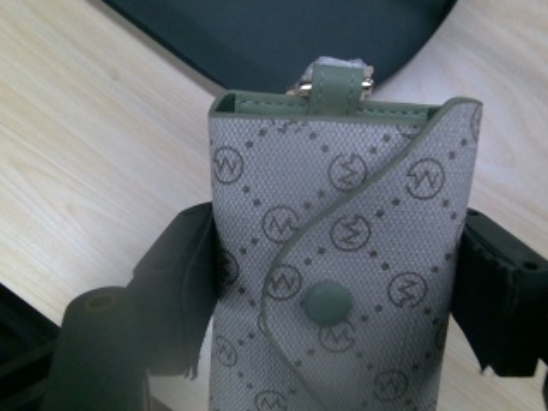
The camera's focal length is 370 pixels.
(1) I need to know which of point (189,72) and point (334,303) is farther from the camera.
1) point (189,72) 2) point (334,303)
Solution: 1
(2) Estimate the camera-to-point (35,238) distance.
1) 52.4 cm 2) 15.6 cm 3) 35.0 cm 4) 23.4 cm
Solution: 4
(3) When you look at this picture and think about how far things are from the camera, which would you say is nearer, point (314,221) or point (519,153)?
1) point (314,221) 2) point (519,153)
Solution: 1
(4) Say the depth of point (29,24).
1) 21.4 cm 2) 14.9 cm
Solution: 1
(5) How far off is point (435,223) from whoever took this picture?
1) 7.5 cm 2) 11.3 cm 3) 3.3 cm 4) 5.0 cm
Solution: 1
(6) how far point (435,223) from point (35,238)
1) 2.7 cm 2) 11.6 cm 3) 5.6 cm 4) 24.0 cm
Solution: 4
